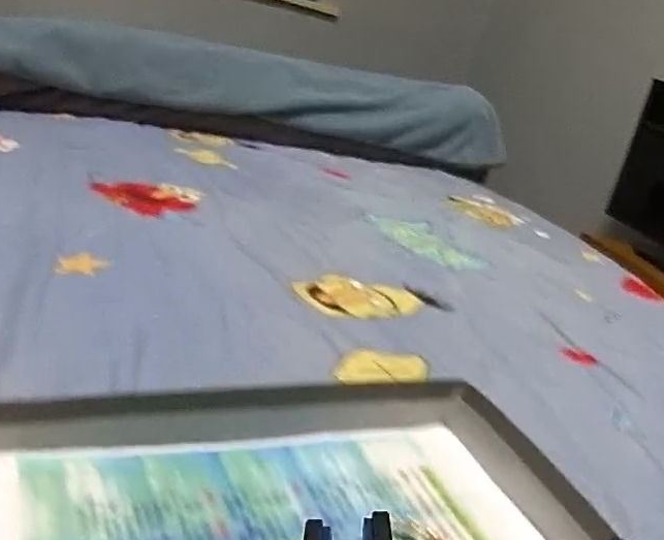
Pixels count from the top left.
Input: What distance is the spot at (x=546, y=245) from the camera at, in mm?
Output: About 961 mm
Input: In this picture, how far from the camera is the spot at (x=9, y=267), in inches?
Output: About 18.4 in
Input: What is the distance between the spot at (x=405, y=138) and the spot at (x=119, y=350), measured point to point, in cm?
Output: About 94.3 cm
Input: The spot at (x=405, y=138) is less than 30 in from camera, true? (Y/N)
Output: N
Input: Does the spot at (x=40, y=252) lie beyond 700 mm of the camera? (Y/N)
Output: N
